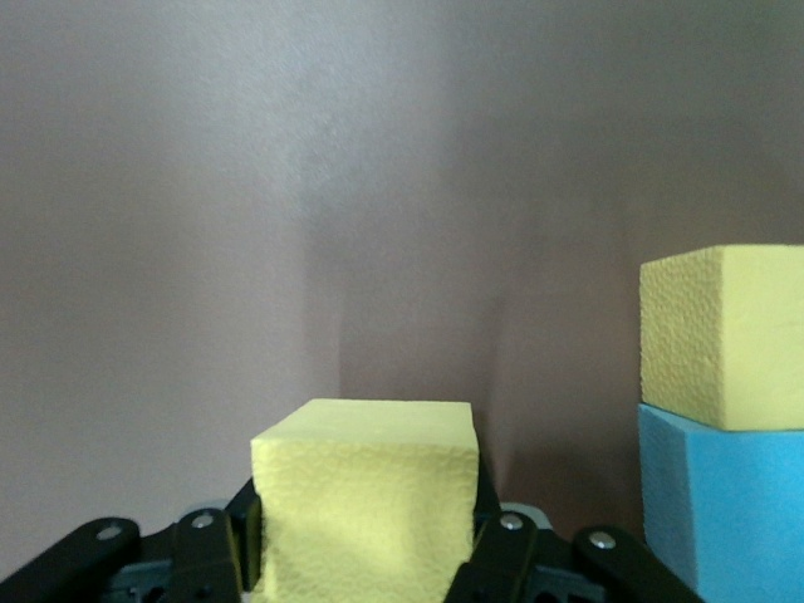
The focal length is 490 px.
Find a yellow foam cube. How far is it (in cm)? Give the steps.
Location: (367, 483)
Edges: (261, 501), (474, 501)
Span in the image = 474 − 261 = 213 px
Real span ≈ 5.4 cm
Distance from the camera = focal length × real span / span in the image = 490 × 5.4 / 213 = 12.4 cm
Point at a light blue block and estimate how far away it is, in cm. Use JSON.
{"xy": [721, 490], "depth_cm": 15.2}
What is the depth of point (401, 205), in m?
0.214
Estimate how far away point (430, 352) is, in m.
0.213
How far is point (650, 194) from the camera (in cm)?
21.0
